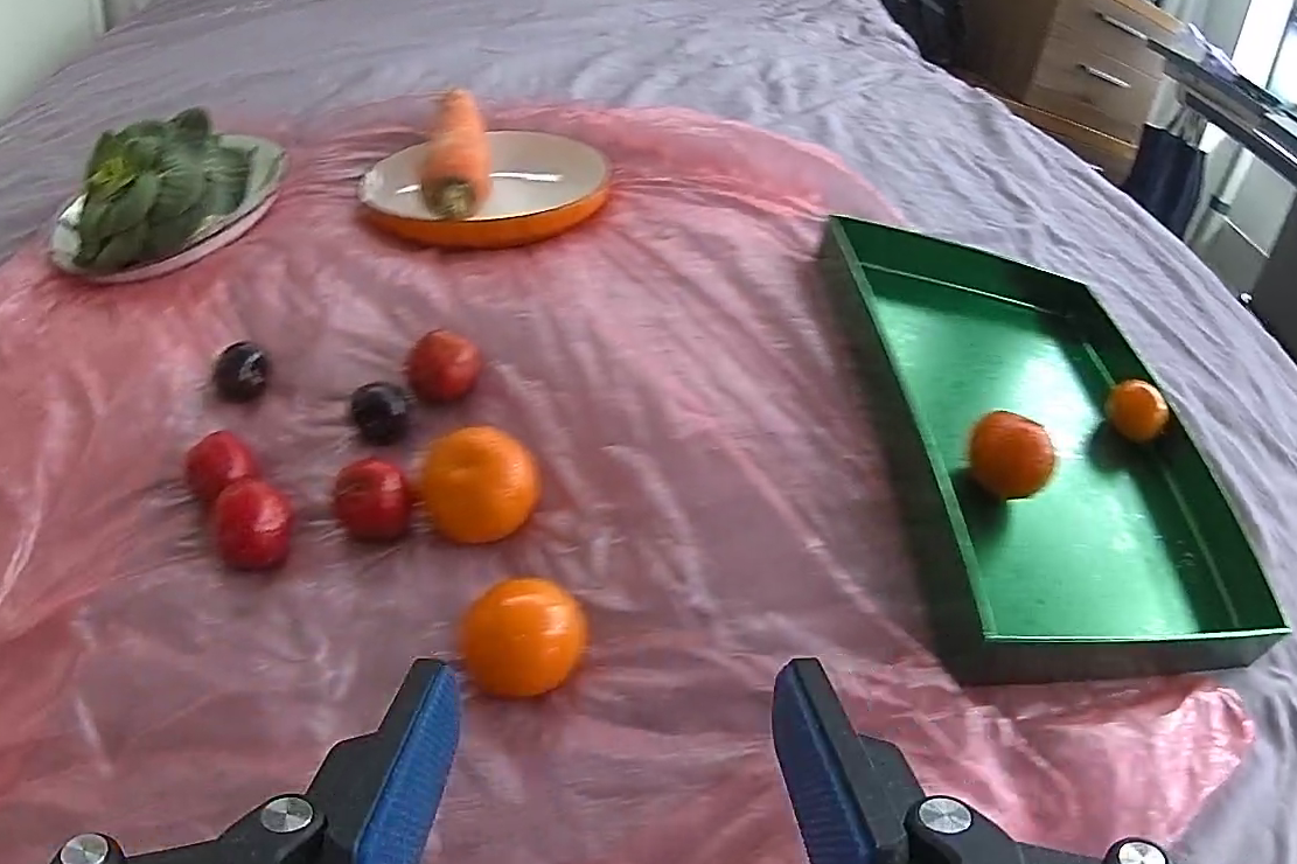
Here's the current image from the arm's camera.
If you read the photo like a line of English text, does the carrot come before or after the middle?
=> before
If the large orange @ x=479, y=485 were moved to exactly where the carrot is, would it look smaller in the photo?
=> yes
